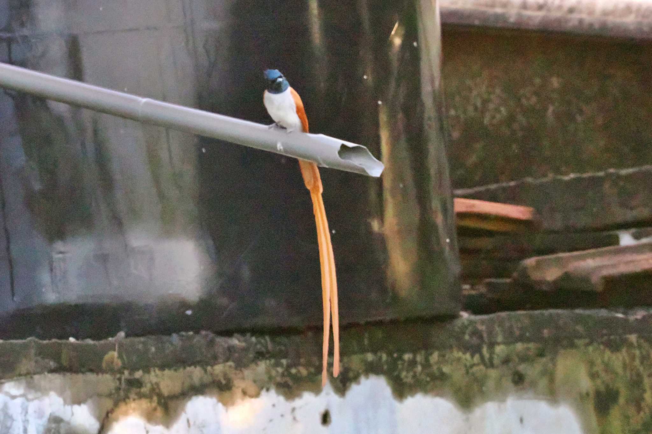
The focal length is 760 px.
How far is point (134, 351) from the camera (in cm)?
76.6
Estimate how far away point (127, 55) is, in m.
0.785
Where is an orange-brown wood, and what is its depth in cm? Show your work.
Pixel: (493, 209)
Endpoints: (454, 204), (535, 214)
Apparent size = sqrt((535 - 454)^2 + (214 - 204)^2) = 82 px
Actual size: about 10.5 cm
Depth = focal length * actual size / apparent size = 760 * 10.5 / 82 = 97.3 cm
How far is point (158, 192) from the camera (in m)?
0.791
